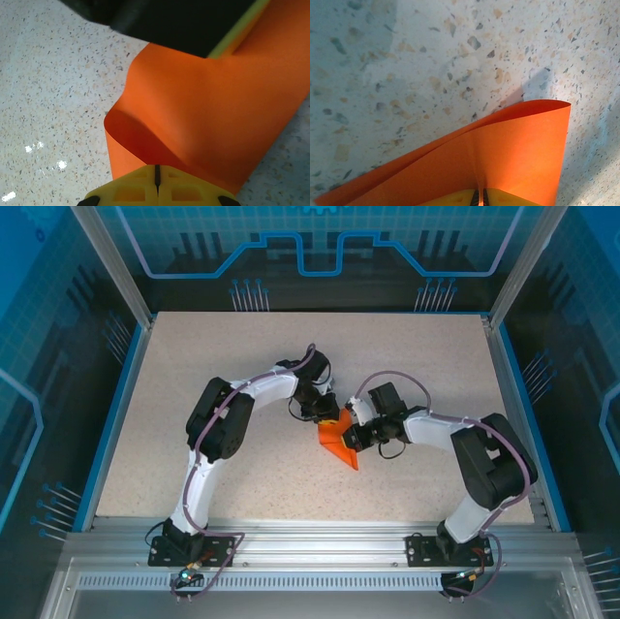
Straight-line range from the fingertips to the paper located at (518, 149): 1.1 in.
